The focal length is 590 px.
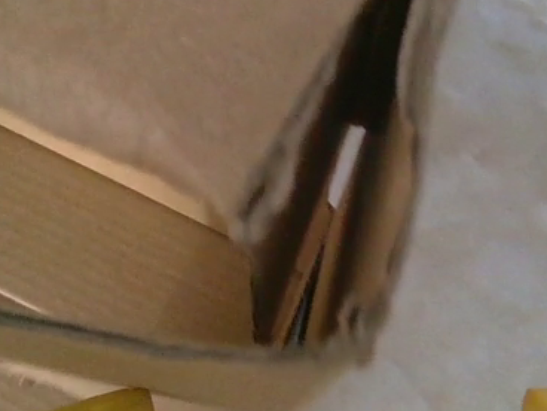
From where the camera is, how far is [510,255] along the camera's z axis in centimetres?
20.0

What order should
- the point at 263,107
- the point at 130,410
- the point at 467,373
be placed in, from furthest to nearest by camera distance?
the point at 467,373 → the point at 130,410 → the point at 263,107

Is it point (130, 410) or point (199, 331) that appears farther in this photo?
point (199, 331)

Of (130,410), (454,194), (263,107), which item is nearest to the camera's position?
(263,107)

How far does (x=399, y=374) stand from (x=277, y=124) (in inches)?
6.05

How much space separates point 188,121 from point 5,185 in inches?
6.91

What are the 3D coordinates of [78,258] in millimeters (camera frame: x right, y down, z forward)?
(-63, 17, 197)

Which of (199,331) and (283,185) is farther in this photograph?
(199,331)

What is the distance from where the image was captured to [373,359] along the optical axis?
7.37 inches

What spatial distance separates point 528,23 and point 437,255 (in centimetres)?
11.2

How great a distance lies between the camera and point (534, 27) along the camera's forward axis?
0.23 metres

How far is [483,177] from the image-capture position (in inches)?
8.26

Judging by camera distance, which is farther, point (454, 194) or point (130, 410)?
point (454, 194)

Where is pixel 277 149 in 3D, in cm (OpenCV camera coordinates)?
(0.0, -0.5, 5.1)

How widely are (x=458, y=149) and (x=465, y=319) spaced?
0.208 ft

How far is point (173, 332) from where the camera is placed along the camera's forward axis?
0.622 ft

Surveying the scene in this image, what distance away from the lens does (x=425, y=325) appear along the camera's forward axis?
191 mm

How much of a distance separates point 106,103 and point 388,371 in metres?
0.16

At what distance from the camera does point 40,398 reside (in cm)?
18.2

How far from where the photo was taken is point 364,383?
18.5cm

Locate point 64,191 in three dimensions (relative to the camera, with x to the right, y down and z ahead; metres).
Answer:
(-0.070, -0.005, 0.205)

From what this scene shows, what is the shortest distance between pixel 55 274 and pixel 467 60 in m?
0.17

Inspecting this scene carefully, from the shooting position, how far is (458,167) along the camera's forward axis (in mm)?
211
